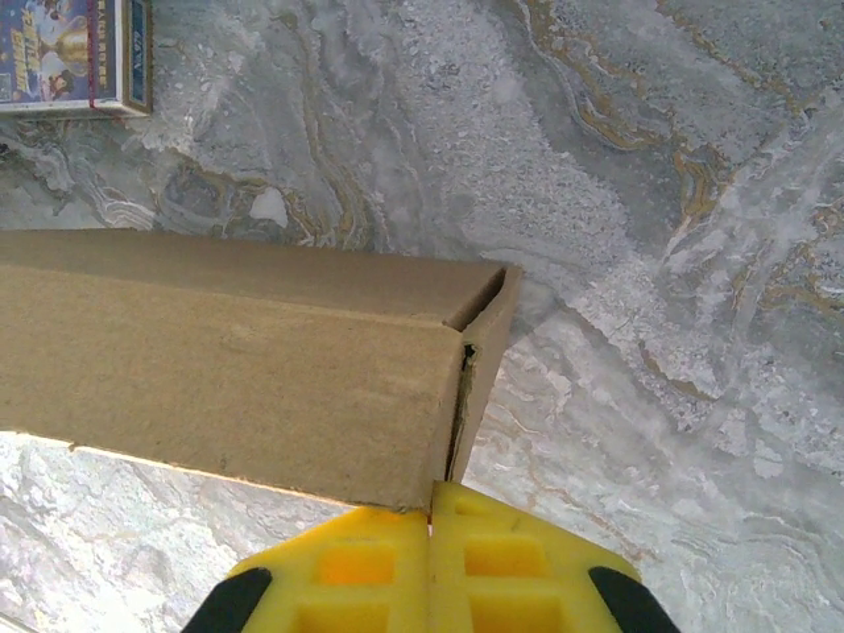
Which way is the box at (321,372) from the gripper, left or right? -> Hmm, left.
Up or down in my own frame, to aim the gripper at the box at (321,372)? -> You'd move up.
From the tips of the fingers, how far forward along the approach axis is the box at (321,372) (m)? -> I'd say 0.010 m.
